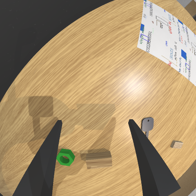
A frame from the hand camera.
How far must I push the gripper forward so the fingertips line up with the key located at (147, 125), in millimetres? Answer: The key located at (147, 125): 15 mm.
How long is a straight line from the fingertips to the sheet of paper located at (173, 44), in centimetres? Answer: 26.7 cm in a straight line.
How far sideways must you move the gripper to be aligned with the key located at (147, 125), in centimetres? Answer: It comes to 10.6 cm right.
